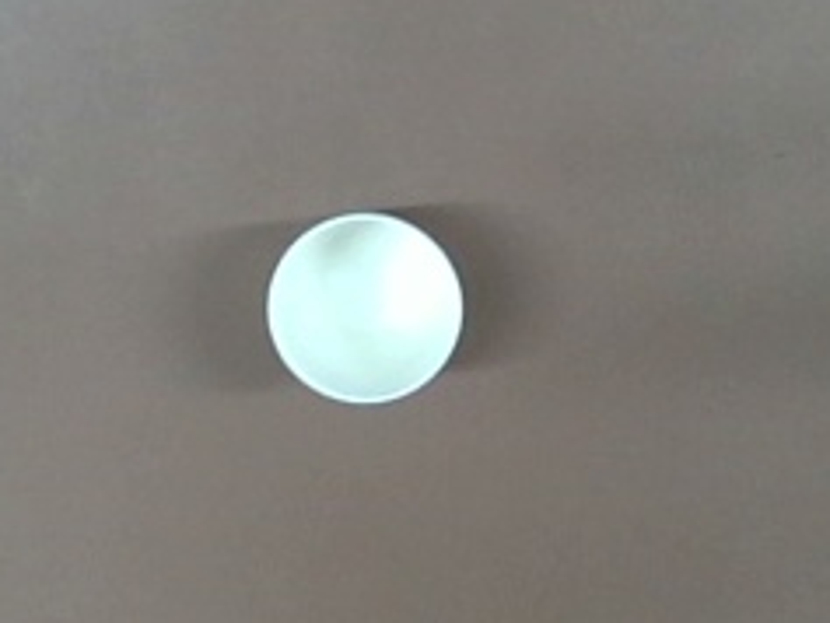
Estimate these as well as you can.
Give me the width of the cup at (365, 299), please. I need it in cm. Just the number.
7.7

